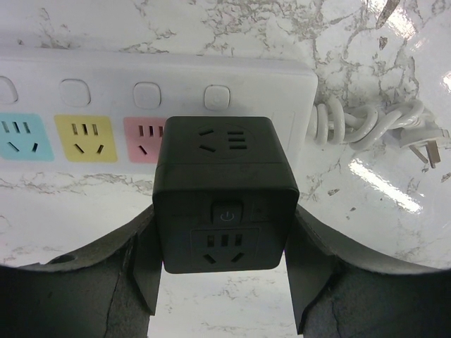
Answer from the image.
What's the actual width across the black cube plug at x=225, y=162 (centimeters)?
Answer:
5.7
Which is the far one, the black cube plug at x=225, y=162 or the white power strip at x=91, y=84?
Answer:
white power strip
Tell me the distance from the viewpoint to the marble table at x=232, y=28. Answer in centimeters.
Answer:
17.3
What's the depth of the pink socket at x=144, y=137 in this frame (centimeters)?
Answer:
18.0
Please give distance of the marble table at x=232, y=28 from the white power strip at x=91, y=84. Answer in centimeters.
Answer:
9.2
